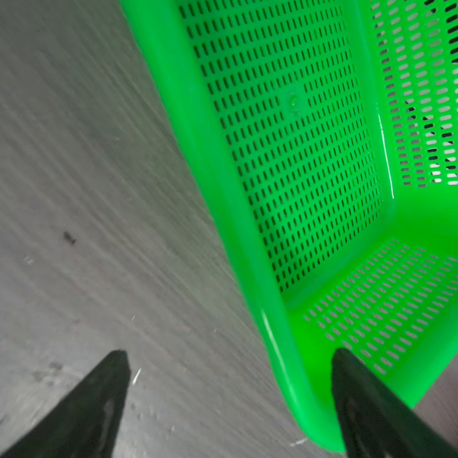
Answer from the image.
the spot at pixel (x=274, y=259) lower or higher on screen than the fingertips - Higher
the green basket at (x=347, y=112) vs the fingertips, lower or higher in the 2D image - Higher
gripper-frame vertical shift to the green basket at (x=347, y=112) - Up: 63 millimeters
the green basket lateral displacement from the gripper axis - Right: 120 millimeters
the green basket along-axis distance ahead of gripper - 201 millimeters
